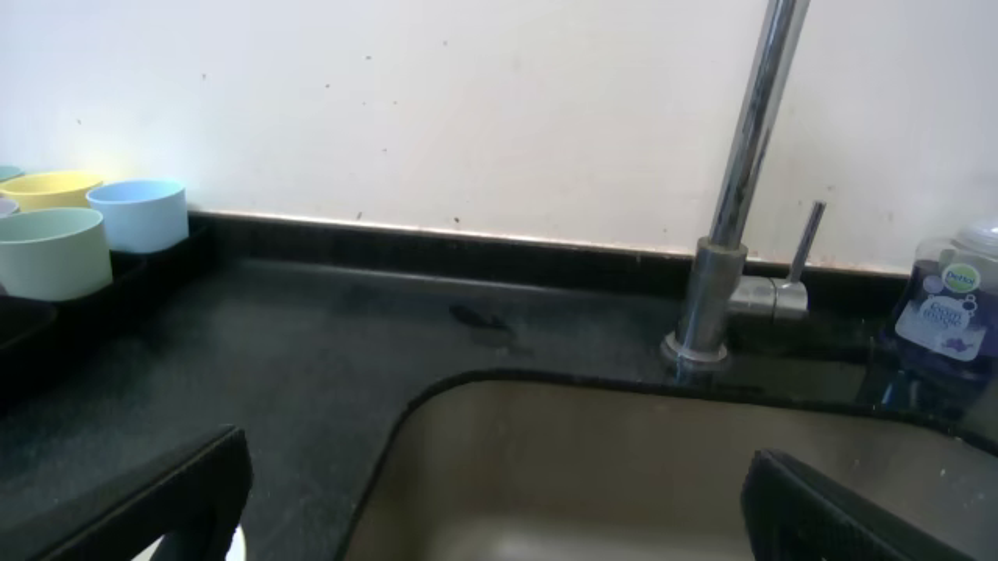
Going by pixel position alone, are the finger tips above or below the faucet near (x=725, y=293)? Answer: Below.
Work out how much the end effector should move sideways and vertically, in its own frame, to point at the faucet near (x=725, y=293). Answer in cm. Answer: Right by 16.8 centimeters and down by 11.2 centimeters.
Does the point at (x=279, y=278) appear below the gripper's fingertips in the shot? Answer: No.
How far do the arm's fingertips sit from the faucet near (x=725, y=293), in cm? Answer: Roughly 33.7 centimeters.
